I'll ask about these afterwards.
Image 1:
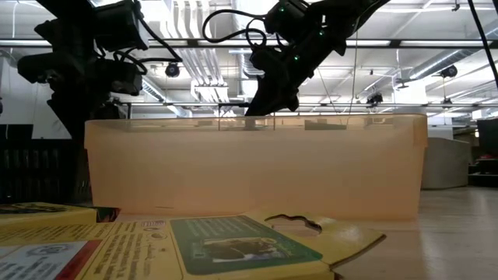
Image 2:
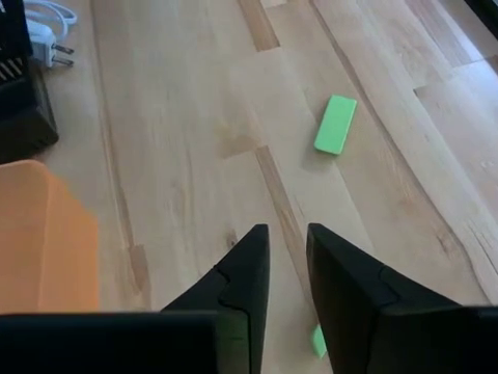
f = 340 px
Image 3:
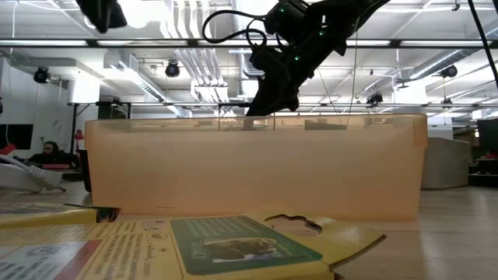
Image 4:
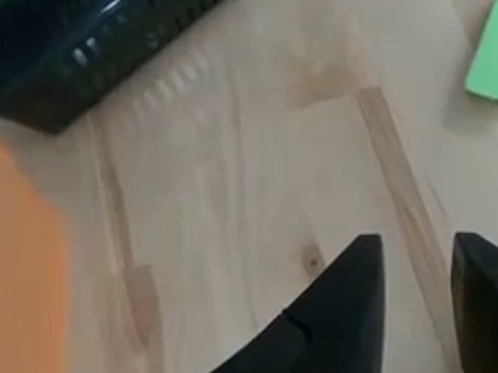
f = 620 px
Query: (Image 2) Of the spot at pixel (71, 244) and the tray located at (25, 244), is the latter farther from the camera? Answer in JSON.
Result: {"result": true}
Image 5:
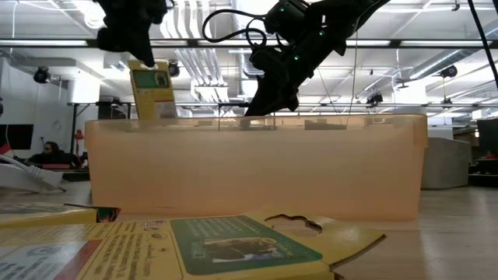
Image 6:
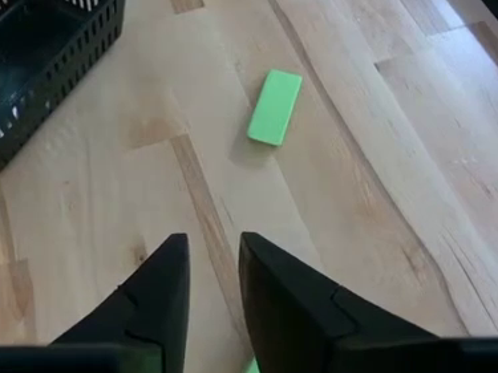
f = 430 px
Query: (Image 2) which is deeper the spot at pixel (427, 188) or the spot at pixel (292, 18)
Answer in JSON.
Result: {"result": "spot at pixel (292, 18)"}
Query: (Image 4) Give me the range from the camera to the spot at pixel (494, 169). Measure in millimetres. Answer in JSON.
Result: {"result_mm": 237}
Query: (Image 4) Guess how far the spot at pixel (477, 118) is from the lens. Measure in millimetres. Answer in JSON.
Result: {"result_mm": 246}
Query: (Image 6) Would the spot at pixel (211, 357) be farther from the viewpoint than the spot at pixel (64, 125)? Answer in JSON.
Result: {"result": false}
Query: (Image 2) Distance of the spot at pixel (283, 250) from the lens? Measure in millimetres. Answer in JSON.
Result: {"result_mm": 234}
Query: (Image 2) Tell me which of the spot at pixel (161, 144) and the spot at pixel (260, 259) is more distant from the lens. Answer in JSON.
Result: {"result": "spot at pixel (161, 144)"}
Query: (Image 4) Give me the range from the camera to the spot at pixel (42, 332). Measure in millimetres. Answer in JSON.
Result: {"result_mm": 239}
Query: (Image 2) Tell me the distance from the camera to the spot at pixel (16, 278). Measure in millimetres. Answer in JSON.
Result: {"result_mm": 241}
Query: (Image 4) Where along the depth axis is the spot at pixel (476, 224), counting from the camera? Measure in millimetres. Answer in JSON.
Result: {"result_mm": 230}
